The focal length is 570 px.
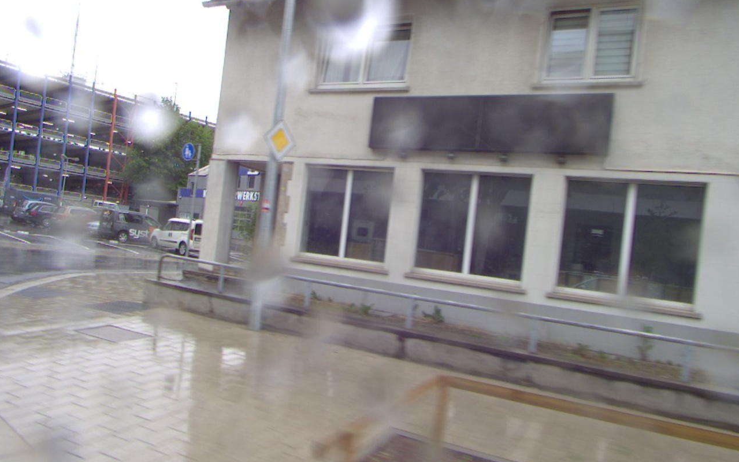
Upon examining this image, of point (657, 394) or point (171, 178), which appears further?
point (171, 178)

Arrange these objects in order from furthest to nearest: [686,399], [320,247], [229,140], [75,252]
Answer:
1. [75,252]
2. [320,247]
3. [229,140]
4. [686,399]

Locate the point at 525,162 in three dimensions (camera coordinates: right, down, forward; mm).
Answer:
(2825, -1201, 10560)

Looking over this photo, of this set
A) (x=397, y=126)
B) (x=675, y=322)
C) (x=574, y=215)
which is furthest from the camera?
(x=397, y=126)

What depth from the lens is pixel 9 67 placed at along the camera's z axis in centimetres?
5610

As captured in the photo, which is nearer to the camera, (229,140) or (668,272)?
(668,272)

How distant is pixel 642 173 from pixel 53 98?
71.7 metres

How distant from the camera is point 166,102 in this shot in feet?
222

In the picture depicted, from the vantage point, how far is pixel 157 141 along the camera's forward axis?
6357cm

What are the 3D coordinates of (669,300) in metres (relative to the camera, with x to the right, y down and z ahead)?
(4.93, 1.11, 9.64)

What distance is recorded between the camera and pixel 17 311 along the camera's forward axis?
24.6 ft

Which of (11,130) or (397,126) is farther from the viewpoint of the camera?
(11,130)

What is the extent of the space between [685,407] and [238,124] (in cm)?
1066

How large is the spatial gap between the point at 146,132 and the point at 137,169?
4383 millimetres

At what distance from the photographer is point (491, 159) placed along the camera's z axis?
426 inches

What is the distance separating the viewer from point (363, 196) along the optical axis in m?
17.5

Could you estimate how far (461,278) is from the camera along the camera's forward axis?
11.0m

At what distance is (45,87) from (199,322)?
6179 centimetres

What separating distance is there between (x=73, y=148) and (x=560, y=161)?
6451 centimetres

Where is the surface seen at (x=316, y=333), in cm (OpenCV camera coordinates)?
(-71, 132, 751)

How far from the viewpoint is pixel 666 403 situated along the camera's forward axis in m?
5.85

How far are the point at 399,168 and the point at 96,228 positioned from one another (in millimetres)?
26873

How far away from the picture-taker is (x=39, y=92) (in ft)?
210
